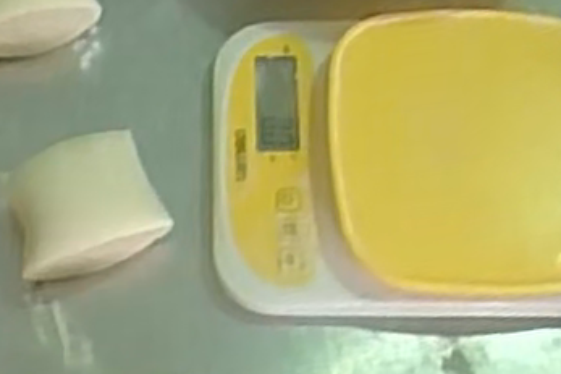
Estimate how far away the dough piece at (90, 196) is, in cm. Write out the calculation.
Endpoints: (21, 265), (172, 220)
Physical size ≈ 7.4 cm
Size in the image = √((172 − 21)² + (265 − 220)²) = 158 px
Focal length ≈ 1150 px
Distance from the camera = focal length × physical size / size in the image = 1150 × 7.4 / 158 = 53.9 cm
